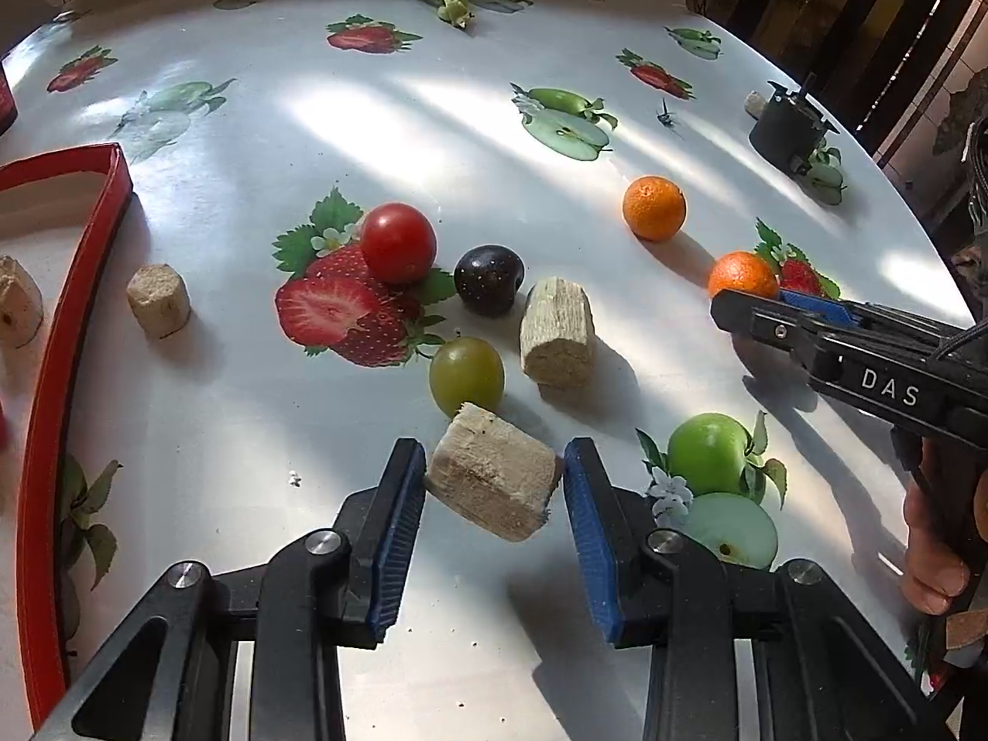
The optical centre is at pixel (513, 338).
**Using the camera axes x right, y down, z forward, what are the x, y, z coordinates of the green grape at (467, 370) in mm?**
[-8, 13, 152]

